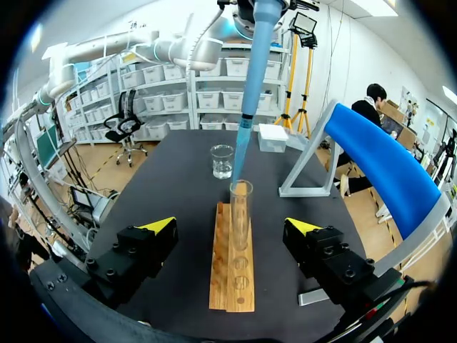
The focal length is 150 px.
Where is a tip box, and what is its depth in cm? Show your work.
Position in the image: (273, 137)
Endpoints: (258, 137), (289, 139)
Size in the image = sqrt((289 - 258)**2 + (139 - 137)**2) = 31 px
Physical size ~ 11.8 cm
Distance from the camera = focal length * physical size / size in the image = 150 * 11.8 / 31 = 57.1 cm
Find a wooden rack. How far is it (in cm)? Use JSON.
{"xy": [233, 261], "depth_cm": 18.2}
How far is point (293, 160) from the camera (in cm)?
52.8
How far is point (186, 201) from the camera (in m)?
0.375
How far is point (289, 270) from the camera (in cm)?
22.9
